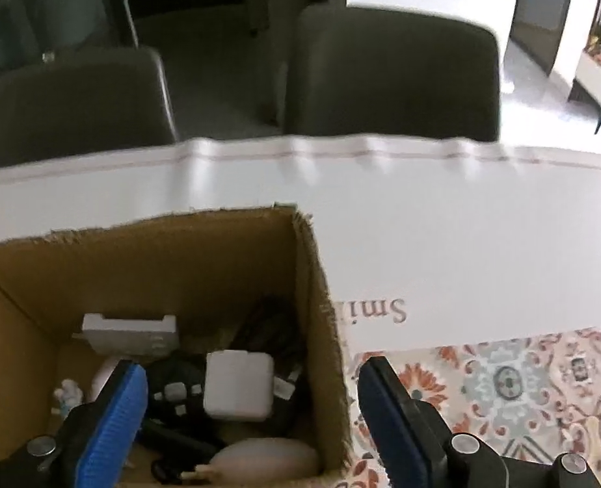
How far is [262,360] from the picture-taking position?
9.93 inches

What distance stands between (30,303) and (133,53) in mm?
391

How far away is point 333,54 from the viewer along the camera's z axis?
610mm

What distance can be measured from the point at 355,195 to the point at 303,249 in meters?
0.236

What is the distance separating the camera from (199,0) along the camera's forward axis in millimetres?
2591

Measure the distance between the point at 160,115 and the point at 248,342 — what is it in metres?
0.377

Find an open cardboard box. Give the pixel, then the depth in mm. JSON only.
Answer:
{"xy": [318, 283], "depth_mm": 201}

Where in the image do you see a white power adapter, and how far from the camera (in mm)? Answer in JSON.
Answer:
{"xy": [237, 385], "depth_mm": 241}

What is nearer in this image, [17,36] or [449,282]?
[449,282]

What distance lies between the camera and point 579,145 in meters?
1.820

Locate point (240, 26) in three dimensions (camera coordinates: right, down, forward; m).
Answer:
(-0.381, -1.540, 2.507)

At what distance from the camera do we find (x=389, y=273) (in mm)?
382

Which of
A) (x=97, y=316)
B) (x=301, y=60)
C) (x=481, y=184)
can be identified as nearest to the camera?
(x=97, y=316)

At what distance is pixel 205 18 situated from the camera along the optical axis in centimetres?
265.0

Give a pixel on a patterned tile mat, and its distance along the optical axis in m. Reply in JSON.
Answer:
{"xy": [536, 399], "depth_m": 0.297}

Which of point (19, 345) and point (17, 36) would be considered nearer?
point (19, 345)

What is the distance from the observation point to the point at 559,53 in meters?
2.126

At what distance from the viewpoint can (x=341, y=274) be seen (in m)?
0.381

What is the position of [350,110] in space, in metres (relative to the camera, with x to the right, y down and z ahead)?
(0.089, -0.227, 0.653)

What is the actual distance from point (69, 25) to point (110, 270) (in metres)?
1.393
